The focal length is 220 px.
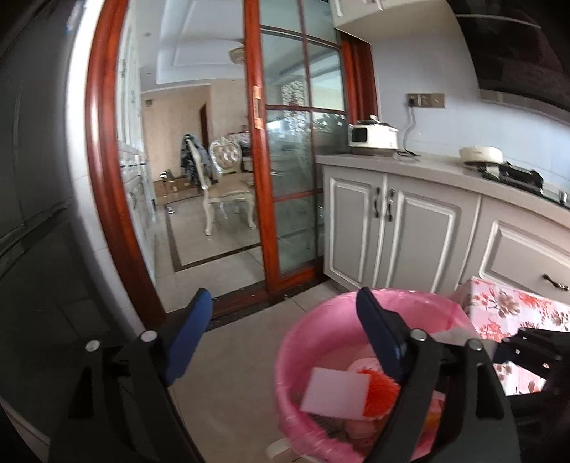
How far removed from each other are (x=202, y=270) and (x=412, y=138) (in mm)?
1773

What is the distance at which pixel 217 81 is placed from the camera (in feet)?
12.128

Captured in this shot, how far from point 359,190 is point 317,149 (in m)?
0.489

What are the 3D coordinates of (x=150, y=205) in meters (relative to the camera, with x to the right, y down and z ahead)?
(-1.733, -0.374, 2.448)

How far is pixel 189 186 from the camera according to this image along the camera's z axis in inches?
187.83

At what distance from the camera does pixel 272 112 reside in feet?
3.325

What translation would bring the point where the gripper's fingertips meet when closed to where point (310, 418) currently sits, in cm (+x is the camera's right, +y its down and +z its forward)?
(2.5, 14.0, 2.3)

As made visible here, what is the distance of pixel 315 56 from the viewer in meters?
1.011

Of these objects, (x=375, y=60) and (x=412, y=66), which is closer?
(x=412, y=66)

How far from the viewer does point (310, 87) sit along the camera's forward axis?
1.064 m

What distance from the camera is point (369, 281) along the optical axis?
3.268 ft

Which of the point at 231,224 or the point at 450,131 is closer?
the point at 450,131

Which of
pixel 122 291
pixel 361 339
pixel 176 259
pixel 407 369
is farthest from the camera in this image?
pixel 176 259

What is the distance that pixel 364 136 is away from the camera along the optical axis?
3.201ft

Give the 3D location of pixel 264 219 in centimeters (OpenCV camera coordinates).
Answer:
(-10.1, -7.6, 113.5)

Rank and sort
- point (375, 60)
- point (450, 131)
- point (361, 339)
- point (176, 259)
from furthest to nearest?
point (176, 259), point (375, 60), point (450, 131), point (361, 339)

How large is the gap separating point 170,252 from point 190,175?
0.846 meters

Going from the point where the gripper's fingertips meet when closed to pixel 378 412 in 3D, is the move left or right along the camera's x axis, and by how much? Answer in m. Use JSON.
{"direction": "right", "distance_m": 0.100}

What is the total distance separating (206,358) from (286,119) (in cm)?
128.9

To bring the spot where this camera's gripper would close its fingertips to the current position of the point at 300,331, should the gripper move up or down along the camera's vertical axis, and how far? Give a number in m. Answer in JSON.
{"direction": "down", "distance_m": 0.079}

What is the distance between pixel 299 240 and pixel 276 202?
1.023 ft

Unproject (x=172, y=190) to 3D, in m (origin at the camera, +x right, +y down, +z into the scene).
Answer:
(-2.598, -1.035, 4.562)

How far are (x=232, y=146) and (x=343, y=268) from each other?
281.0 centimetres

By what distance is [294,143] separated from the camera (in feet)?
3.757

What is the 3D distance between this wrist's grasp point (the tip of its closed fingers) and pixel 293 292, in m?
1.267

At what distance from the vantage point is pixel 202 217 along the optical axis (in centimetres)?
294.0

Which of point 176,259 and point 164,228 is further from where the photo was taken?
point 164,228
